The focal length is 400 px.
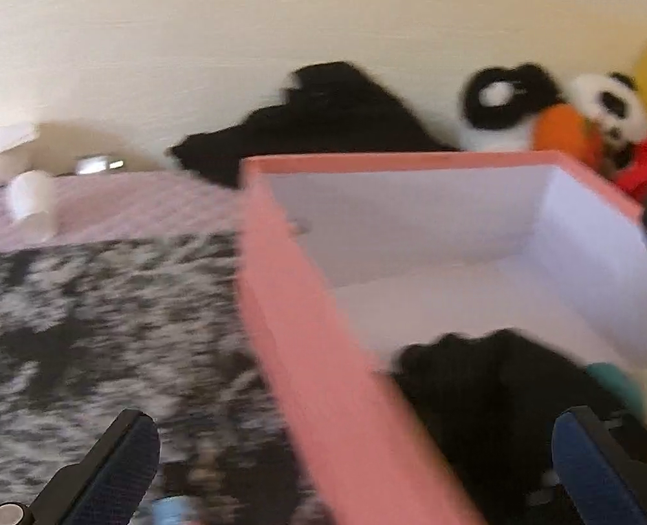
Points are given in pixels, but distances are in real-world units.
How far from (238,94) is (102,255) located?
304 millimetres

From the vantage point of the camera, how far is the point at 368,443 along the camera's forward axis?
17.7cm

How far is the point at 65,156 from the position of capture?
1.929ft

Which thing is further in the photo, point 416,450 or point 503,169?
point 503,169

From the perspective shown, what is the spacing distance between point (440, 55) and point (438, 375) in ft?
1.641

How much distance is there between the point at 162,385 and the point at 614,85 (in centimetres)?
66.8

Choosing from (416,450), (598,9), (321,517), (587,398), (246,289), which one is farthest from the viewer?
(598,9)

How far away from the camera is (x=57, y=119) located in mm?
556

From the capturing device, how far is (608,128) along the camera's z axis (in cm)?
51.7

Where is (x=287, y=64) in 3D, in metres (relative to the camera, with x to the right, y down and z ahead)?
(-0.051, -0.263, 0.579)

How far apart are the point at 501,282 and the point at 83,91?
1.873 feet

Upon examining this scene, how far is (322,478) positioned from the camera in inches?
9.45

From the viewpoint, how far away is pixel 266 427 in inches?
11.15

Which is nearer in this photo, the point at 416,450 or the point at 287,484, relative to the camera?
the point at 416,450

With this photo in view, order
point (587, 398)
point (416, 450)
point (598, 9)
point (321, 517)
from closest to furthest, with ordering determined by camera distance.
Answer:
1. point (416, 450)
2. point (587, 398)
3. point (321, 517)
4. point (598, 9)

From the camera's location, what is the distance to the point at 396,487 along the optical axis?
15.9cm

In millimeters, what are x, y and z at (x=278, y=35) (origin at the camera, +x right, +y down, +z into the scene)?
(-62, -294, 554)

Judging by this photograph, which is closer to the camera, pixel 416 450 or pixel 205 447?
pixel 416 450

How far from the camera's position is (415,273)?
423 millimetres

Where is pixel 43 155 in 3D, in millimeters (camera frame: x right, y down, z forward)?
(-410, -156, 578)

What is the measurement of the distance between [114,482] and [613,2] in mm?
842

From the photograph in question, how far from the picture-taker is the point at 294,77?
591 millimetres

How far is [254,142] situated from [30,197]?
0.280 m
